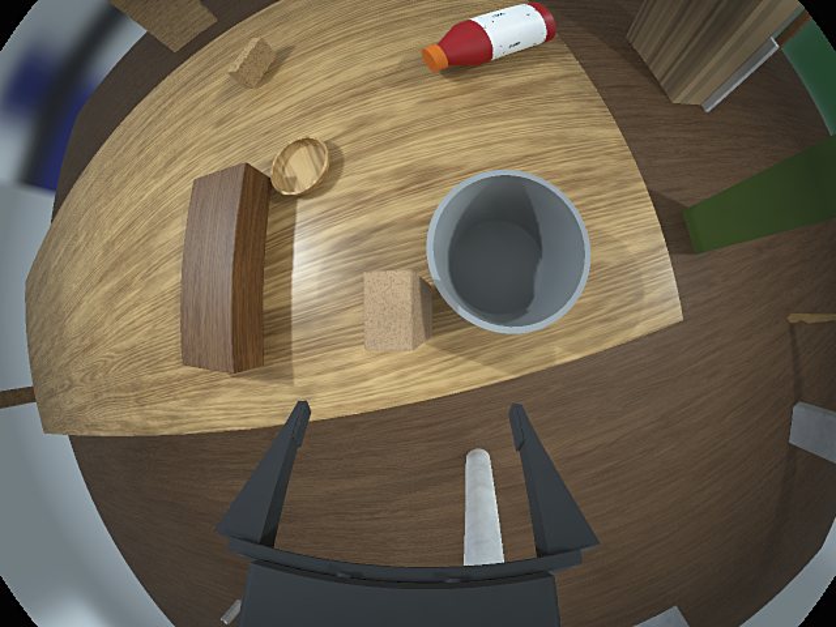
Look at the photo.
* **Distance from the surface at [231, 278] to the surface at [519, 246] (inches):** 10.1 inches
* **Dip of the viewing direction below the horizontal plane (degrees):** 82°
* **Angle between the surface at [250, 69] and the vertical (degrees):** 0°
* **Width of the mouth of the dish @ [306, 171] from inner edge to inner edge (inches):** 2.5 inches
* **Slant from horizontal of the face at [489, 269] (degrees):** 0°
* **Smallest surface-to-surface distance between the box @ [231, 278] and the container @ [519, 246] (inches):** 7.1 inches
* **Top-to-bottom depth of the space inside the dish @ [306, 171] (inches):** 0.4 inches
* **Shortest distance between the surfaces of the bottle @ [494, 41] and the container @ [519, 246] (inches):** 6.3 inches
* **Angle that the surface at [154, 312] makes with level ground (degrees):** 0°
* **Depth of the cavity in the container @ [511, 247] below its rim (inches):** 3.1 inches
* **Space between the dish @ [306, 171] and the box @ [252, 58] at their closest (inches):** 6.1 inches
